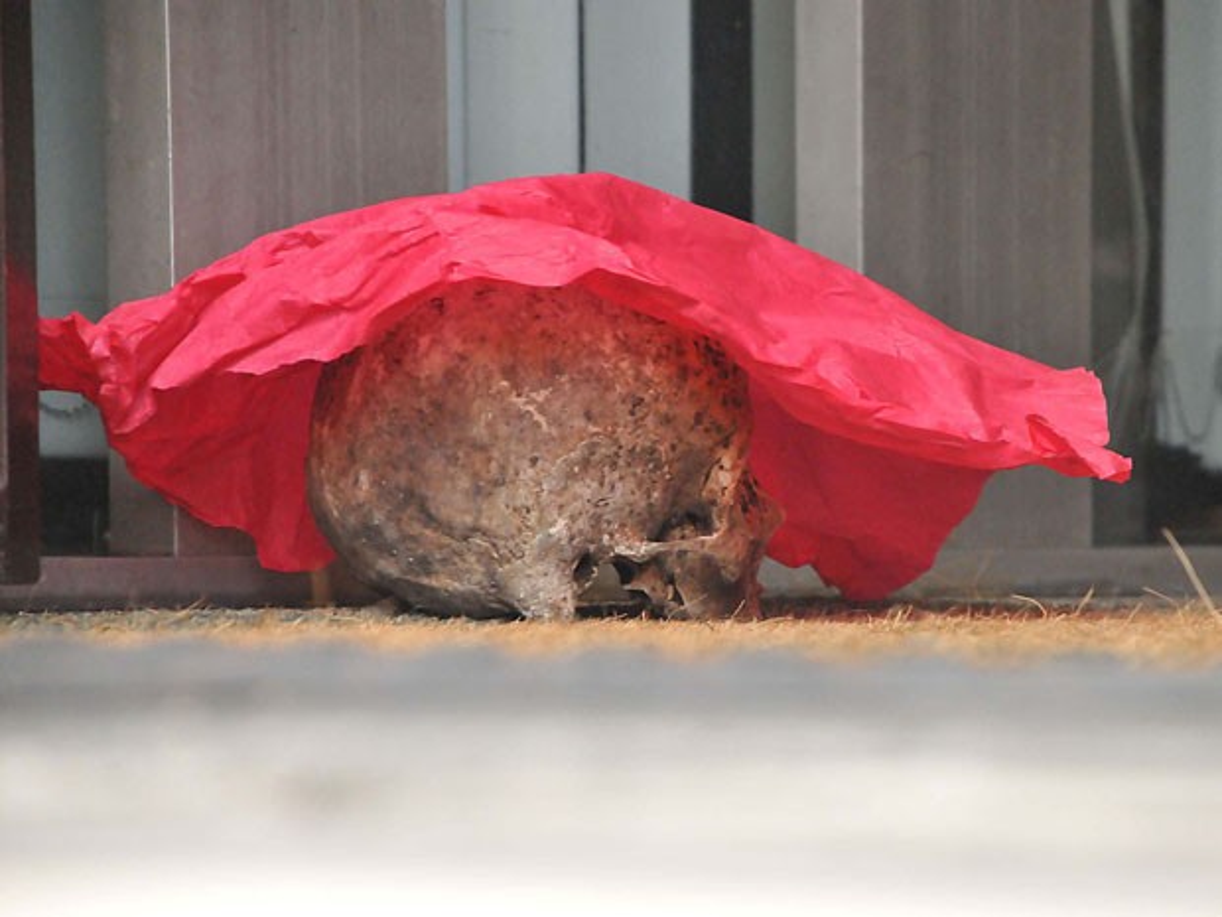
the human skull at [539, 458] est. width	12 cm.
the human skull at [539, 458] size along longest axis	18 cm.
estimated 3D distance, the red tarp draped over skull at [617, 239] to the human skull at [539, 458]	9 cm.
distance from camera to the human skull at [539, 458]	89 cm.
